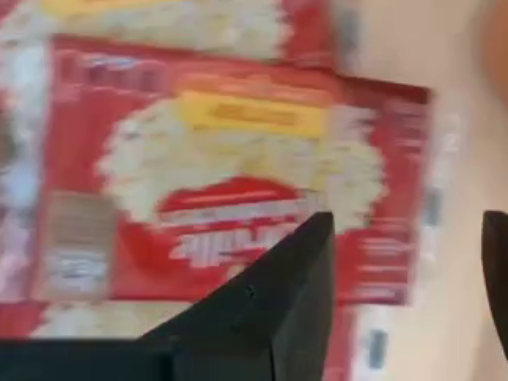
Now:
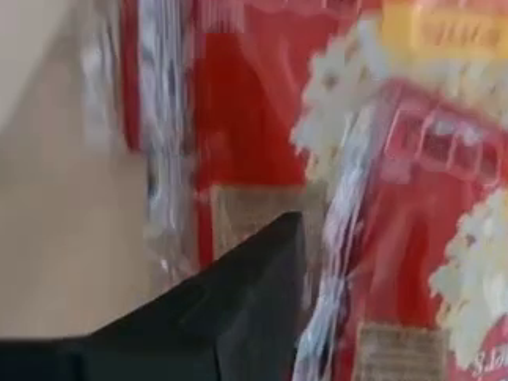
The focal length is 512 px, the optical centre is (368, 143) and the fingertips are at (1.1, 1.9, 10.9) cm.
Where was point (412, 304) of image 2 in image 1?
[84, 179]
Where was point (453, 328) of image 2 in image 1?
[121, 195]
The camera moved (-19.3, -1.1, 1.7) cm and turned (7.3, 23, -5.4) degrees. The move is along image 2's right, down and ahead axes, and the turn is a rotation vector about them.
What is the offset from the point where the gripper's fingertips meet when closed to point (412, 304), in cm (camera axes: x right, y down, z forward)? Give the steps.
Match in image 1: (84, 179)
Lens distortion: small
Without the rotation = (84, 179) rotated by (-7.3, -23, 5.4) degrees = (-306, 224)
Disparity in x = -306 - 412 = -718 px
Pixels from centre = -306 - 368 = -674 px
Depth = (focal length · move right - pixels from centre · move ahead) / disparity = (512 · (-19.3) - (-674) · 1.7) / (-718) = (-9881.6 - (-1145.8)) / (-718) = -8735.8 / (-718) = 12.2 cm
Right of the camera = (x - centre x) · depth / focal length = (412 - 368) · 12.2 / 512 = 1.0 cm
Down from the camera = (y - centre y) · depth / focal length = (304 - 143) · 12.2 / 512 = 3.8 cm
From the fingertips = (right, down, depth) - fingertips = (1.0, 3.8, 12.2) - (1.1, 1.9, 10.9) = (-0.1, 1.9, 1.3) cm
Between the fingers? no
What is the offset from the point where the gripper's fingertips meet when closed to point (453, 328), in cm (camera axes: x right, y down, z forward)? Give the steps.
Match in image 1: (121, 195)
Lens distortion: small
Without the rotation = (121, 195) rotated by (-7.3, -23, 5.4) degrees = (-238, 250)
Disparity in x = -238 - 453 = -691 px
Pixels from centre = -238 - 368 = -606 px
Depth = (focal length · move right - pixels from centre · move ahead) / disparity = (512 · (-19.3) - (-606) · 1.7) / (-691) = (-9881.6 - (-1030.2)) / (-691) = -8851.4 / (-691) = 12.8 cm
Right of the camera = (x - centre x) · depth / focal length = (453 - 368) · 12.8 / 512 = 2.1 cm
Down from the camera = (y - centre y) · depth / focal length = (328 - 143) · 12.8 / 512 = 4.6 cm
From the fingertips = (right, down, depth) - fingertips = (2.1, 4.6, 12.8) - (1.1, 1.9, 10.9) = (1.0, 2.7, 1.9) cm
Between the fingers? no
